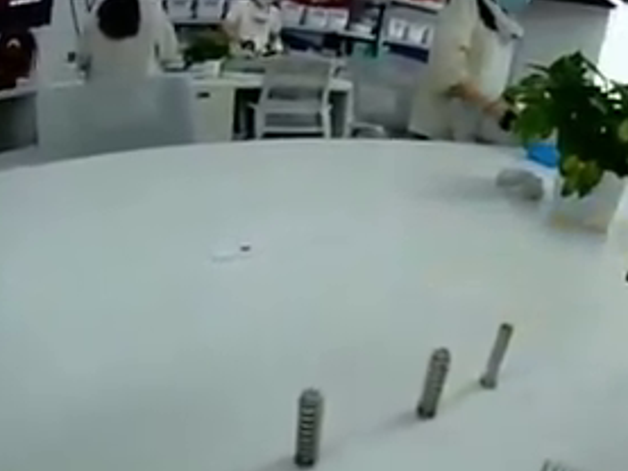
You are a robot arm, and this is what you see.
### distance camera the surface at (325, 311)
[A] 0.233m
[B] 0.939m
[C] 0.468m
[C] 0.468m

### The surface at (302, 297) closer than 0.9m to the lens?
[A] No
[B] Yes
[B] Yes

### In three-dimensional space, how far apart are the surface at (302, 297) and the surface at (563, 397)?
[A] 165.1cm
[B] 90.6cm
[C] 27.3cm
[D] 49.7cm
[C] 27.3cm

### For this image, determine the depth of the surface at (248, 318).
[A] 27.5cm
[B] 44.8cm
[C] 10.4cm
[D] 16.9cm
[B] 44.8cm

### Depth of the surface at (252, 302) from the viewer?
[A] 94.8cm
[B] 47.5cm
[B] 47.5cm

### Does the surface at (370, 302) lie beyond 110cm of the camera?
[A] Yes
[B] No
[B] No

